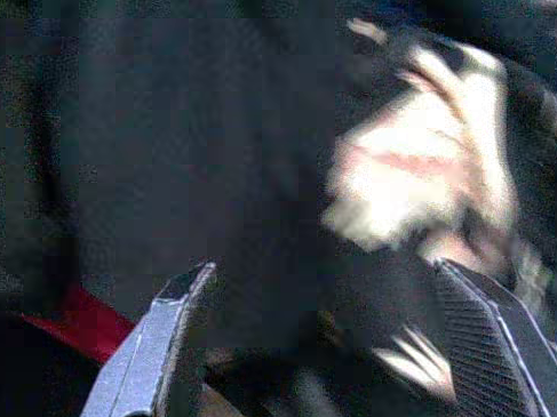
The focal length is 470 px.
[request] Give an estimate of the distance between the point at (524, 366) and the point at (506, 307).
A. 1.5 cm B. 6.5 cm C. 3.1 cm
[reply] A
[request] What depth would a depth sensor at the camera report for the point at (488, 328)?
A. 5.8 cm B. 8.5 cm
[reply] B
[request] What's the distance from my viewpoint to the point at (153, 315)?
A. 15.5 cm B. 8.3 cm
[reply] B
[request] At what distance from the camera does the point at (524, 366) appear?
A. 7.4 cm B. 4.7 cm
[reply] A
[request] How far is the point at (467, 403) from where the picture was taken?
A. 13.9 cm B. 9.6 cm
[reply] B
